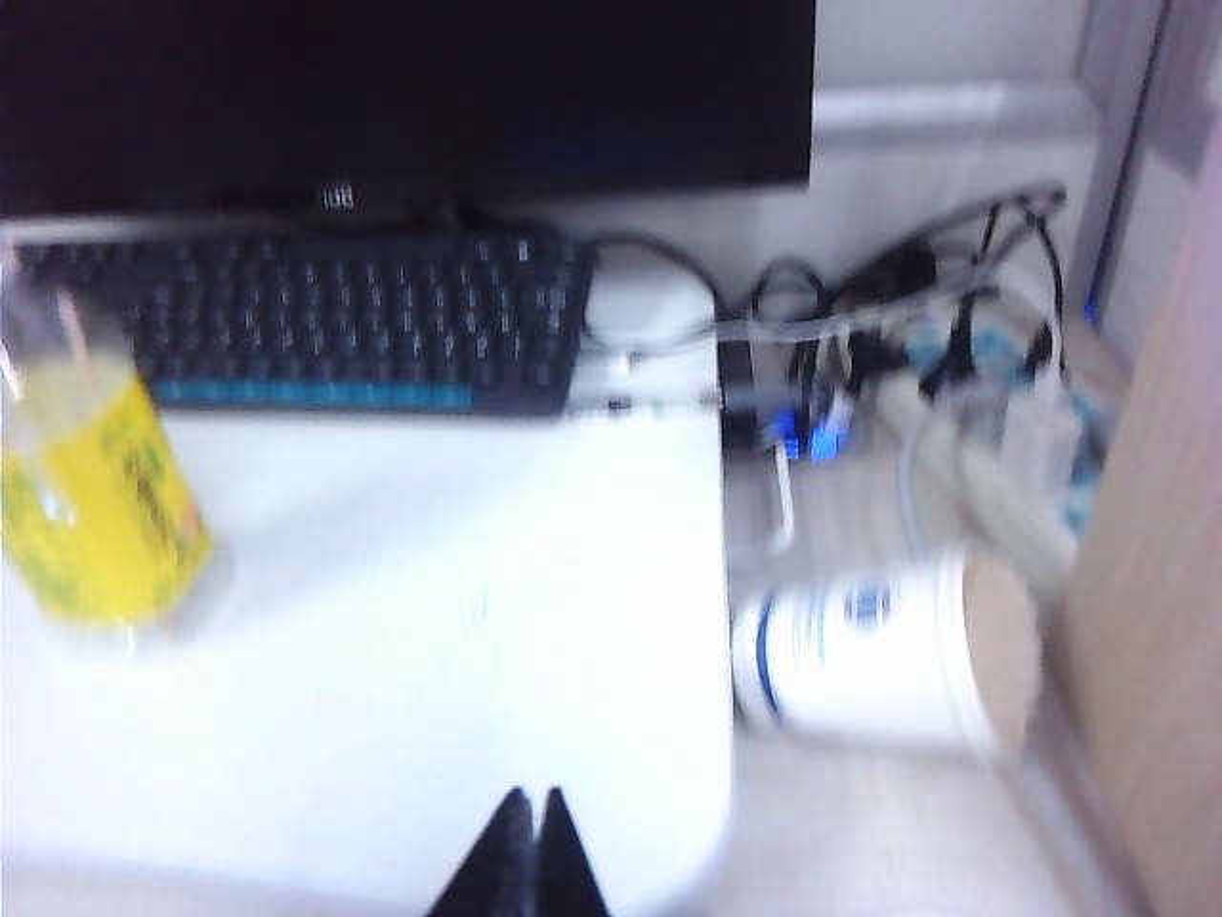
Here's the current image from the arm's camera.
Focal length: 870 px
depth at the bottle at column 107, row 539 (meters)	0.305
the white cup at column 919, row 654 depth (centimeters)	29.1
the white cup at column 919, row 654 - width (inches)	2.4
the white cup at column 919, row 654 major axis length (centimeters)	10.9
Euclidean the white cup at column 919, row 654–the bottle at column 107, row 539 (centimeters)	28.2
